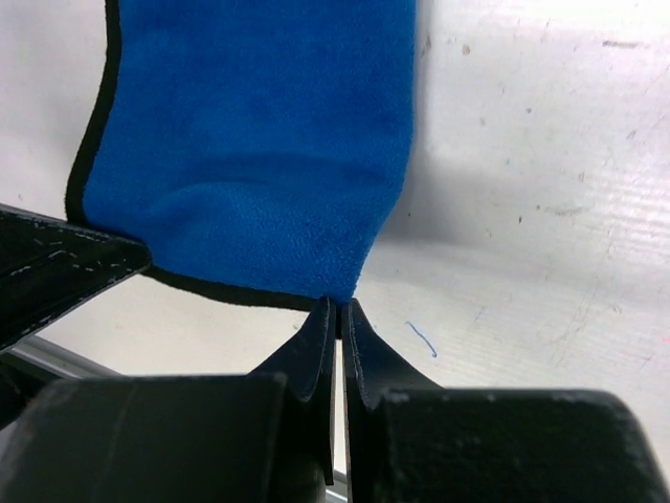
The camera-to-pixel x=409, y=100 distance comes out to 162 millimeters.
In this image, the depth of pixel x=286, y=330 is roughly 249 millimeters.
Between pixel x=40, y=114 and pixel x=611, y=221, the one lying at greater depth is pixel x=40, y=114.
